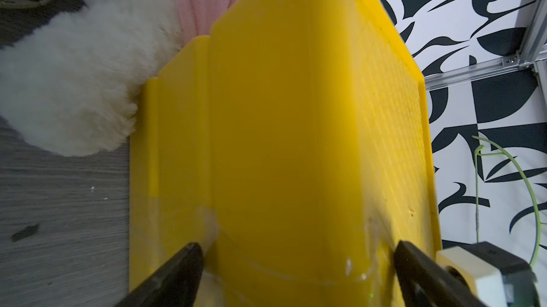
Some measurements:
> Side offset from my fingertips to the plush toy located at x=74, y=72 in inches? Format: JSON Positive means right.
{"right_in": -5.3}
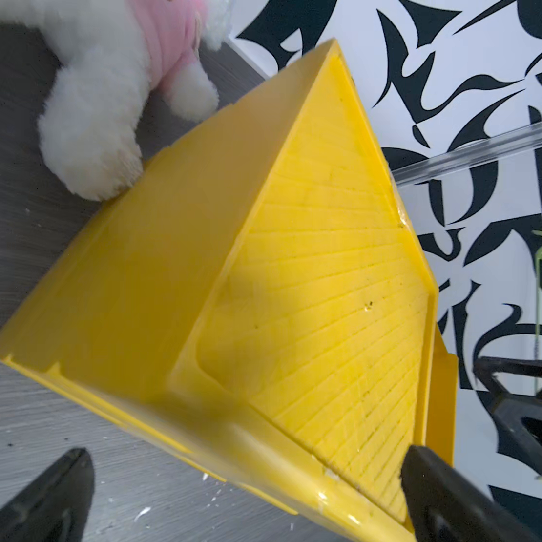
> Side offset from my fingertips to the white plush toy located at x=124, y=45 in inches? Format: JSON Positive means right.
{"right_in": -3.6}
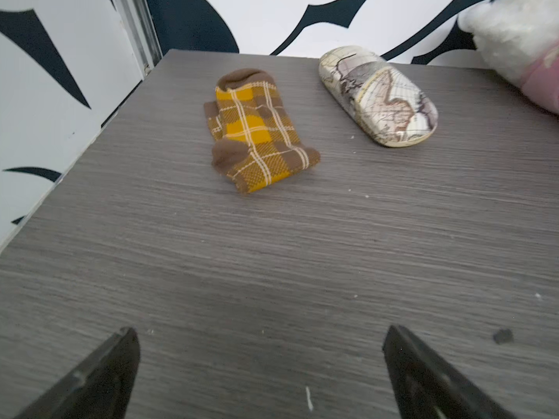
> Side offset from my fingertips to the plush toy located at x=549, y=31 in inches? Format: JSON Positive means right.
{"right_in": 10.6}
